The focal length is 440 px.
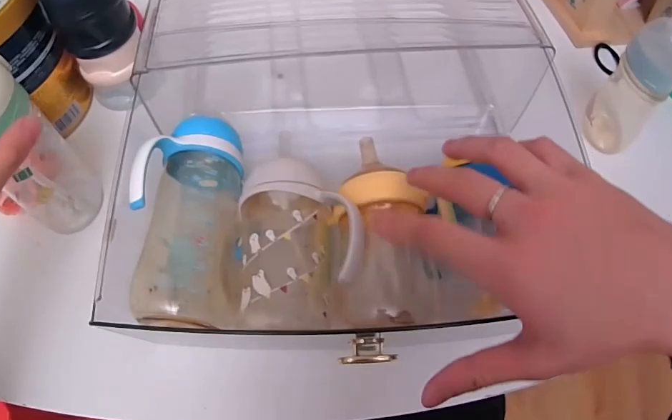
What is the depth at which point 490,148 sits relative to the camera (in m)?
0.227

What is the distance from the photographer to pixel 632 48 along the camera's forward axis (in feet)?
1.024

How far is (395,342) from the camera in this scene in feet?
1.104

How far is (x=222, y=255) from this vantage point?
1.033 feet

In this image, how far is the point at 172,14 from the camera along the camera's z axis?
0.455m

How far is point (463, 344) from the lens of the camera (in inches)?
13.88

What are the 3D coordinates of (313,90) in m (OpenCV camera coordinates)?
(-0.021, -0.118, 0.424)

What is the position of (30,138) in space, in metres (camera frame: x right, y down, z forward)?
(-0.176, -0.038, 0.207)

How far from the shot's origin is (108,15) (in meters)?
0.319

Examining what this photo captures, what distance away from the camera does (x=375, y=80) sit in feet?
1.415

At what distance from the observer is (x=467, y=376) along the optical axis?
0.660 ft
